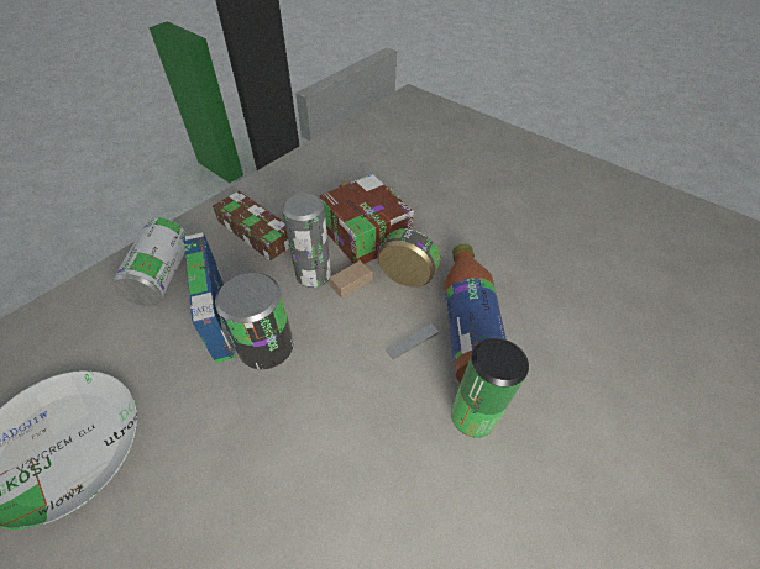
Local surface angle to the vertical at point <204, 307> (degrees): 90
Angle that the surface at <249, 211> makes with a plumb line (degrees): 90
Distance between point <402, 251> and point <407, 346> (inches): 5.0
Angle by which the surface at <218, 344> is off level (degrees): 90
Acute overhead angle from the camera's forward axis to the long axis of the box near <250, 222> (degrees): 50
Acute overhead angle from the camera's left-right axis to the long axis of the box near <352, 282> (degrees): 39
